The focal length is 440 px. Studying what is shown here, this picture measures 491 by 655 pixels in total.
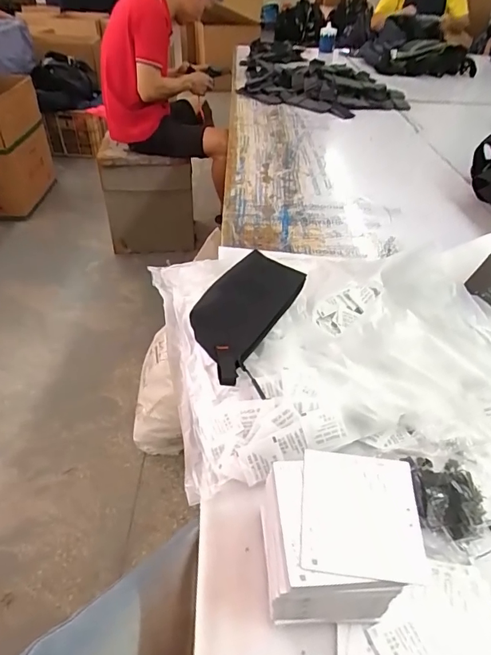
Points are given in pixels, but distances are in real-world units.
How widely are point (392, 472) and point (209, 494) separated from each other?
0.18 m

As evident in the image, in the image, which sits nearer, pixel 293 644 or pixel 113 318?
pixel 293 644

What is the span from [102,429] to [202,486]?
3.365 feet

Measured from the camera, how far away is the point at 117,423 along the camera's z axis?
1.38 m

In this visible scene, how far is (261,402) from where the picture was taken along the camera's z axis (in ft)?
1.51

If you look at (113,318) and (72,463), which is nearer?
(72,463)

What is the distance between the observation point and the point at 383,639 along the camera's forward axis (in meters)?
0.35

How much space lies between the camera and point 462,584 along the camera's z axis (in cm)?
38.3

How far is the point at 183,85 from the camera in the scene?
2.04 meters

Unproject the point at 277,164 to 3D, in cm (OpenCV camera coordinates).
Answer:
(8.6, -44.1, 118.6)

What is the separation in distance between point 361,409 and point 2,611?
40.70 inches

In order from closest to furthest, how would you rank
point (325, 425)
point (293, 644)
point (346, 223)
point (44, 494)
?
1. point (293, 644)
2. point (325, 425)
3. point (346, 223)
4. point (44, 494)

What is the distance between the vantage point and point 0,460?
1263 millimetres

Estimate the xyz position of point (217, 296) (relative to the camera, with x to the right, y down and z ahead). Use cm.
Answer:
(-3.2, -3.6, 50.0)

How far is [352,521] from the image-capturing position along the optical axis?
343mm

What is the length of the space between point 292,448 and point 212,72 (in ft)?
7.32

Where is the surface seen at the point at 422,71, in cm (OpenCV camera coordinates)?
(94.0, -136.0, 233.9)

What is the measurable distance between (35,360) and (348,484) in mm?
1467

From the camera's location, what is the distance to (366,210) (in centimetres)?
98.1

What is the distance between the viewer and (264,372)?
0.48 m

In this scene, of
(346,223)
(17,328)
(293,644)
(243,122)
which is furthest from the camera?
(17,328)

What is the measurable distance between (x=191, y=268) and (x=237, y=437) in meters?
0.30
